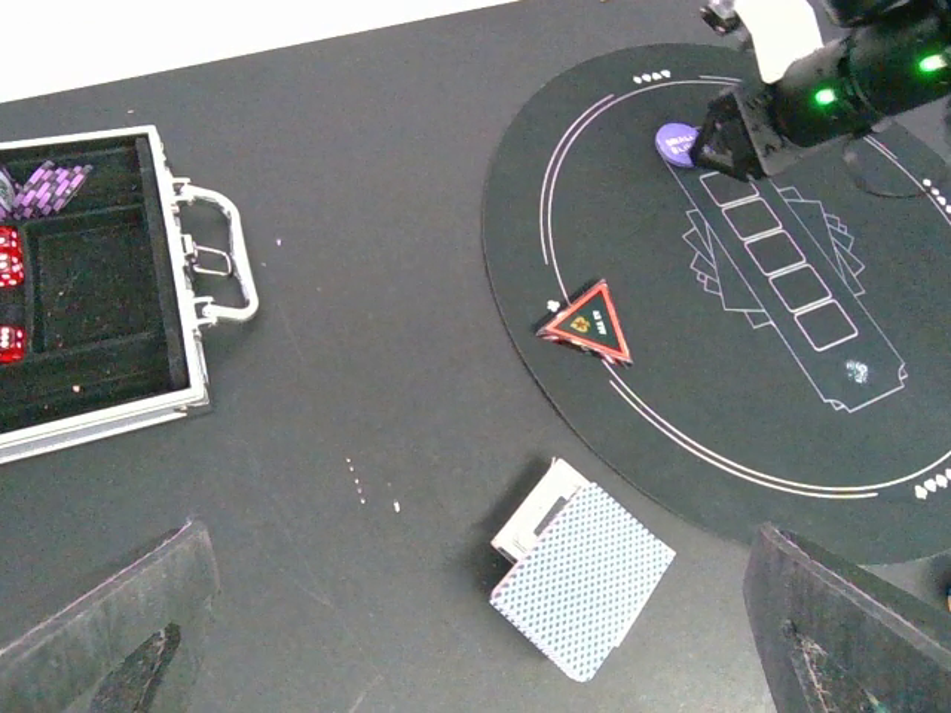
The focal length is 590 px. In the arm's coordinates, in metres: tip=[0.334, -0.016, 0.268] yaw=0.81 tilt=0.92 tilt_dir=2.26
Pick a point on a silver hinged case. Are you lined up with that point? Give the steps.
Silver hinged case: pixel (104, 297)
Going straight down, the gripper lands at: (410, 621)
Gap right in the picture ≈ -0.207 m
Gap up in the picture ≈ 0.184 m
Picture right, in the arm's axes = (cos(yaw), sin(yaw)) = (cos(0.81), sin(0.81)) = (0.689, 0.724)
Picture up, in the arm's axes = (-sin(yaw), cos(yaw)) = (-0.724, 0.689)
Move = gap right * picture right + gap up * picture up = -0.207 * (0.689, 0.724) + 0.184 * (-0.724, 0.689) = (-0.276, -0.023) m
Target = tip + move = (0.334, -0.016) + (-0.276, -0.023) = (0.058, -0.039) m
Distance to move = sqrt((-0.276)^2 + (-0.023)^2) = 0.277 m
Lined up (within 0.02 m)? 0.277 >= 0.02, so no
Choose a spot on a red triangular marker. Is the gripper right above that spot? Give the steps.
Red triangular marker: pixel (592, 323)
Going straight down, the gripper lands at: (410, 621)
Gap right in the picture ≈ 0.114 m
Gap up in the picture ≈ 0.194 m
Picture right, in the arm's axes = (cos(yaw), sin(yaw)) = (cos(0.81), sin(0.81)) = (0.689, 0.724)
Picture up, in the arm's axes = (-sin(yaw), cos(yaw)) = (-0.724, 0.689)
Move = gap right * picture right + gap up * picture up = 0.114 * (0.689, 0.724) + 0.194 * (-0.724, 0.689) = (-0.062, 0.216) m
Target = tip + move = (0.334, -0.016) + (-0.062, 0.216) = (0.272, 0.200) m
Distance to move = sqrt((-0.062)^2 + 0.216^2) = 0.225 m
Lined up (within 0.02 m)? 0.225 >= 0.02, so no
